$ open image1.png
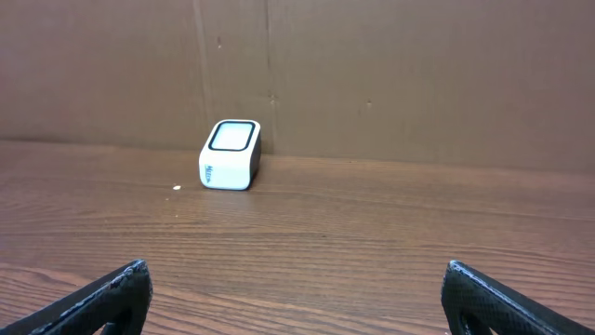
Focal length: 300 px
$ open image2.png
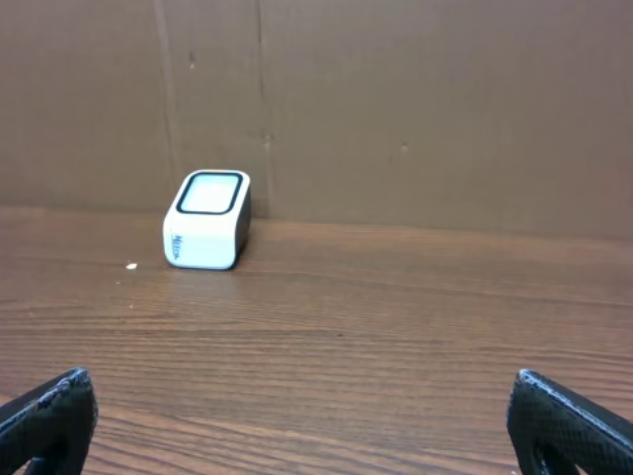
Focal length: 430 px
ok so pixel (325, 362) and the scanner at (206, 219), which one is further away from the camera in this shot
Looks like the scanner at (206, 219).
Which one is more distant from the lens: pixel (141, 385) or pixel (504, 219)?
I think pixel (504, 219).
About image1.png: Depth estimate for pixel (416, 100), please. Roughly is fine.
Somewhere near 57 cm.
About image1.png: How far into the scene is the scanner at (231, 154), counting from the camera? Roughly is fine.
51 cm.
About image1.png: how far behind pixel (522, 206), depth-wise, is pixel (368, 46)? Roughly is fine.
Pixel (368, 46) is 8 cm farther back.
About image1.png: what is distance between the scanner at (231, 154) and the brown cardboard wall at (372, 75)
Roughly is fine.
Just about 30 cm.
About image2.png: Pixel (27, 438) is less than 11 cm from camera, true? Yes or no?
Yes.
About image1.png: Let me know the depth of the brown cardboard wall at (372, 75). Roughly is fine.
About 56 cm.
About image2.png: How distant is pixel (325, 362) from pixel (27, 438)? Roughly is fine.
Straight line: 32 cm.
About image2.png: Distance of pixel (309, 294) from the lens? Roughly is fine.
Around 47 cm.
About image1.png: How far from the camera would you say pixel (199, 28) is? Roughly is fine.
It's about 59 cm away.
